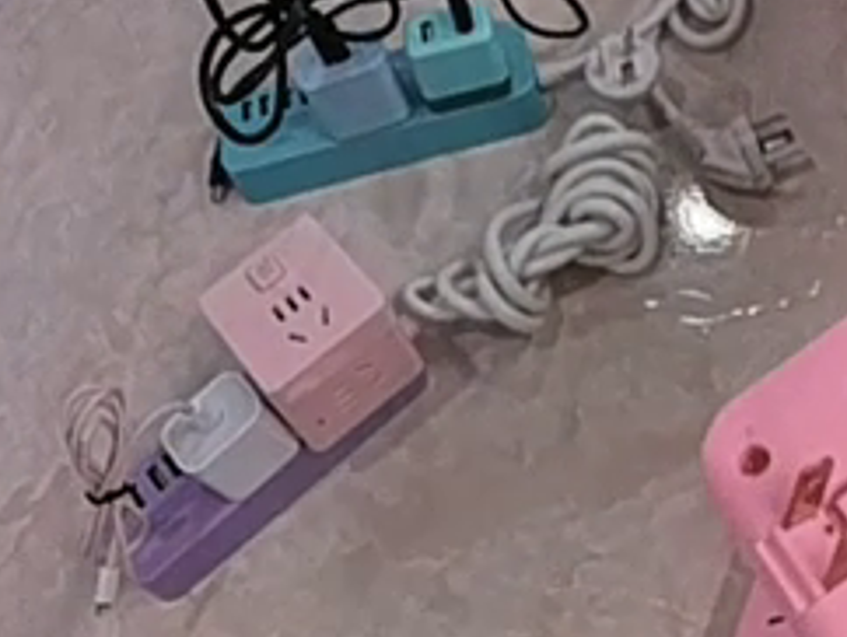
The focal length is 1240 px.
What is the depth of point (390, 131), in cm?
58.6
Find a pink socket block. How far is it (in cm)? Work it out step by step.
Pixel: (313, 330)
Edge pixels: (252, 253), (375, 410)
Size in pixels = √((375 − 252)² + (410 − 253)²) = 199 px
Physical size ≈ 8.1 cm
Depth = focal length × physical size ÷ size in pixels = 1240 × 8.1 ÷ 199 = 50.5 cm
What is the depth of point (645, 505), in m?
0.501
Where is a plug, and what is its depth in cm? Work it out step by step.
Pixel: (460, 68)
Edge pixels: (412, 67), (501, 46)
Size in pixels = √((501 − 412)² + (67 − 46)²) = 91 px
Physical size ≈ 4.1 cm
Depth = focal length × physical size ÷ size in pixels = 1240 × 4.1 ÷ 91 = 55.9 cm
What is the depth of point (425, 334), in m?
0.562
